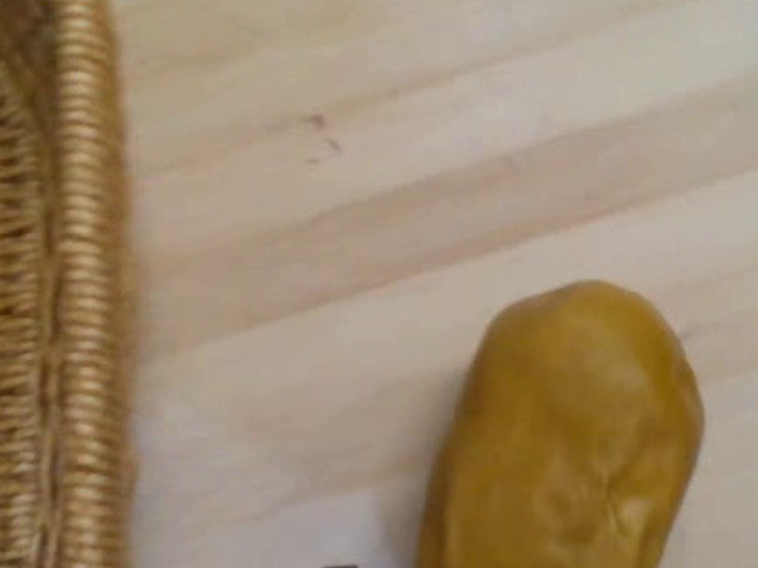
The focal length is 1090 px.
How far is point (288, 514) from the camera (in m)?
0.275
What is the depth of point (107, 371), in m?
0.212
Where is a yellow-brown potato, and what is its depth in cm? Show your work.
Location: (567, 460)
Edges: (439, 453), (669, 532)
Size in pixels = √((669 - 439)² + (532 - 453)²) = 243 px
Real size ≈ 5.0 cm
Depth = focal length · real size / size in pixels = 1090 · 5.0 / 243 = 22.4 cm
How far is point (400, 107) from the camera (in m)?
0.285
